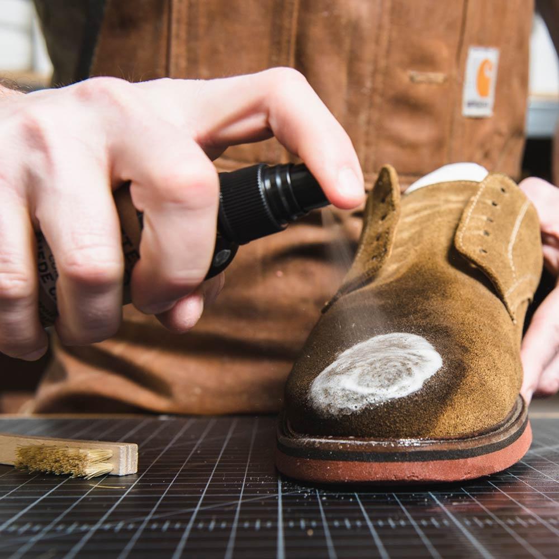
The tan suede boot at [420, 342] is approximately 10.1 centimetres in width.
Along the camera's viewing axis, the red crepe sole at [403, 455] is 37.4 centimetres out.
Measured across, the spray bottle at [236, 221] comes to 4.0 centimetres.
